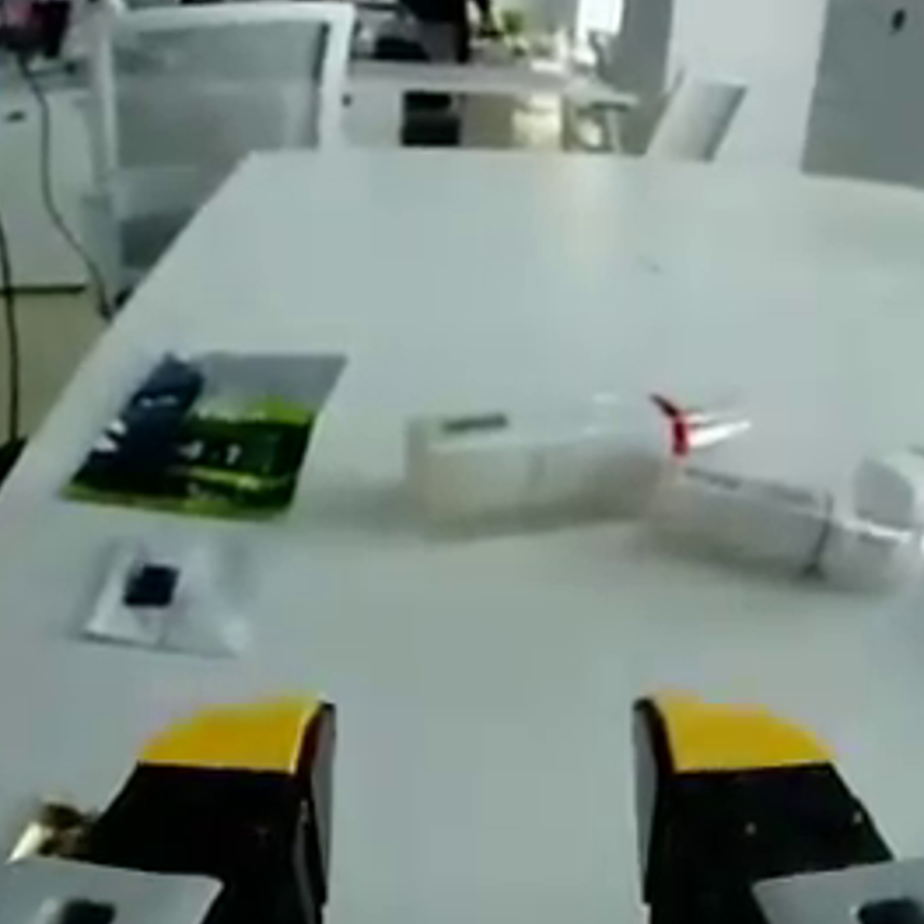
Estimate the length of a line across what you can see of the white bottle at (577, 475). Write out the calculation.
Actual size ~ 5.4 cm
Edge pixels: (570, 403), (582, 521)
Apparent size = sqrt((582 - 570)**2 + (521 - 403)**2) = 119 px
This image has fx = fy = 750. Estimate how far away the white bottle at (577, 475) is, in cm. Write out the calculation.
Distance from the camera = focal length * actual size / apparent size = 750 * 5.4 / 119 = 34.0 cm
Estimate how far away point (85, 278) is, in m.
2.463
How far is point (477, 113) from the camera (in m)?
4.437
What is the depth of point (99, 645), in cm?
23.5
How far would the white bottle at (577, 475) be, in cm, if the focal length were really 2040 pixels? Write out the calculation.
Distance from the camera = focal length * actual size / apparent size = 2040 * 5.4 / 119 = 92.6 cm
